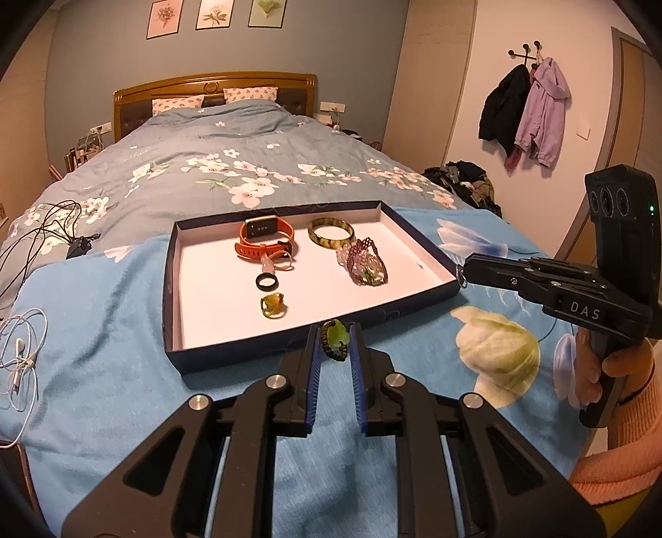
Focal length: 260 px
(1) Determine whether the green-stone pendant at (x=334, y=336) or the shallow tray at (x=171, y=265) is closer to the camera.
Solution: the green-stone pendant
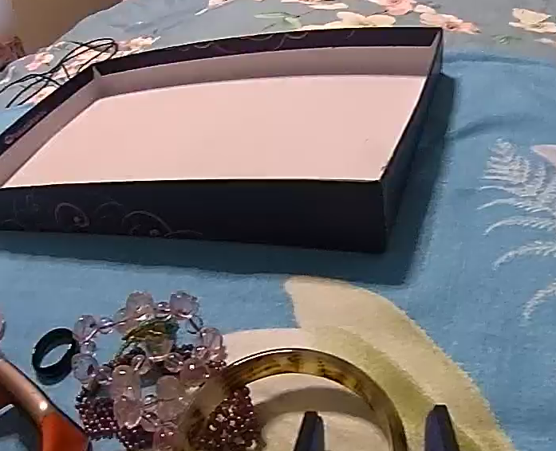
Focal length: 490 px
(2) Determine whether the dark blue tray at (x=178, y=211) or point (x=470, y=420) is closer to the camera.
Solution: point (x=470, y=420)
